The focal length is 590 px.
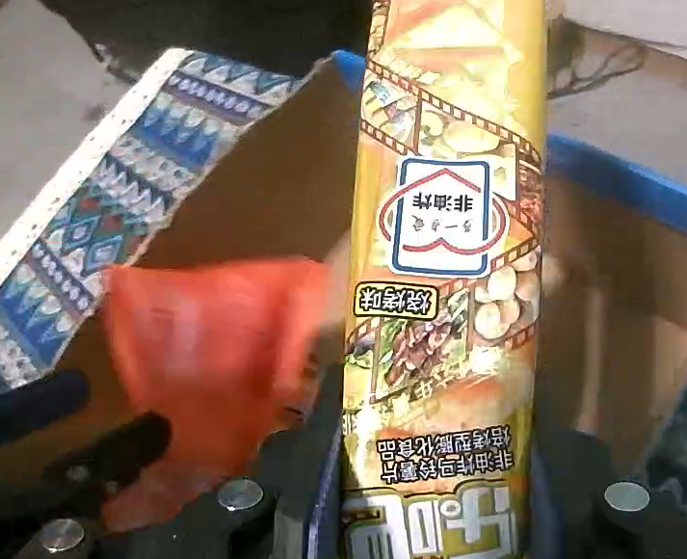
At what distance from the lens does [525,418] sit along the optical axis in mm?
95

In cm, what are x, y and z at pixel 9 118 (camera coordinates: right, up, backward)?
(-93.1, 41.2, -139.9)

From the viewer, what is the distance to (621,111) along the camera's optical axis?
802 mm

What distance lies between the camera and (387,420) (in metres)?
0.10

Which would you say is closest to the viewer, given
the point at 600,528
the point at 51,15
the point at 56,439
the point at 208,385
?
the point at 600,528

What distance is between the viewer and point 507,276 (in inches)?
4.00

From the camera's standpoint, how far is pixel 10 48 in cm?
164.8

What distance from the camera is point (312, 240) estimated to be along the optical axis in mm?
358

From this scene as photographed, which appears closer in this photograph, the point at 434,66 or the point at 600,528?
the point at 600,528

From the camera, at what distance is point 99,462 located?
169mm

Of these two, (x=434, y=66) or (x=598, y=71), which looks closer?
(x=434, y=66)

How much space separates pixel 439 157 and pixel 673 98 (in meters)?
0.87

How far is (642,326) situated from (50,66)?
1644 millimetres

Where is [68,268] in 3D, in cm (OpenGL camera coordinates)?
(-22.8, 0.6, -45.5)

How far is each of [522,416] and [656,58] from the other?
93.3cm

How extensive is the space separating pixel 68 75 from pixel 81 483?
150.2 cm

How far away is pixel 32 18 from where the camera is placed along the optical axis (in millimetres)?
1703

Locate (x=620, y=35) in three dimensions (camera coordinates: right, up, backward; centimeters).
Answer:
(43.9, 39.5, -82.6)

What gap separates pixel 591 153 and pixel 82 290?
1.262 ft

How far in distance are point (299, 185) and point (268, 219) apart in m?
0.03

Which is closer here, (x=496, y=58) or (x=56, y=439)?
(x=496, y=58)

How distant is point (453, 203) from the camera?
0.11m

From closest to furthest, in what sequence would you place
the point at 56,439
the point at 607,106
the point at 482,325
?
the point at 482,325
the point at 56,439
the point at 607,106
